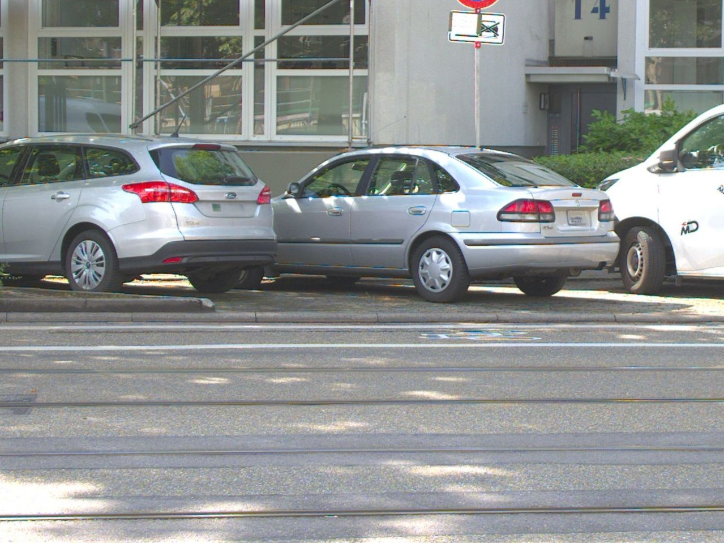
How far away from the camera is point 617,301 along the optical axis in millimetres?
18287

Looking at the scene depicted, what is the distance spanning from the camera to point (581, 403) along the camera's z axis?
1086 centimetres

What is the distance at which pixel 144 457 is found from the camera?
9004 millimetres

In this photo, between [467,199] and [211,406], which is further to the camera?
[467,199]

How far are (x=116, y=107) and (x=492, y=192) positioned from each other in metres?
11.2

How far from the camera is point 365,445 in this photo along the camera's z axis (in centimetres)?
931

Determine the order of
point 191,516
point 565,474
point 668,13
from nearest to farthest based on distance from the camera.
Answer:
point 191,516 < point 565,474 < point 668,13

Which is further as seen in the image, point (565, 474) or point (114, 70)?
point (114, 70)

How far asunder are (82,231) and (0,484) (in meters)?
9.34

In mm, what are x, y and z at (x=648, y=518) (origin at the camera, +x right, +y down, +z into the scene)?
(1136, 973, 7685)

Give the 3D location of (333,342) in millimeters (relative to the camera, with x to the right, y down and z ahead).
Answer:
(-209, 513, 14099)

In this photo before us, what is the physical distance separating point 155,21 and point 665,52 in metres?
8.24

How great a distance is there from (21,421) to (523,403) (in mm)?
2800

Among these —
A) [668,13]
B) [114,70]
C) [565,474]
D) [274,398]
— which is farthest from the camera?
[668,13]

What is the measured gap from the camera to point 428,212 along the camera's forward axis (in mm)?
17768

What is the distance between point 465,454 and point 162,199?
27.3ft

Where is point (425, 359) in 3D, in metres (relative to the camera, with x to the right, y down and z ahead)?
(0.42, 0.58, 12.84)

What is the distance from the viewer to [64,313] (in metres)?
15.9

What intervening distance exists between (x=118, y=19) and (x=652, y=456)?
21.4m

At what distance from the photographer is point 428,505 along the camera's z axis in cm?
789

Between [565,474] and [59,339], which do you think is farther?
[59,339]

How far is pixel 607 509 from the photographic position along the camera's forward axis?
785 cm

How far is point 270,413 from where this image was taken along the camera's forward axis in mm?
10435
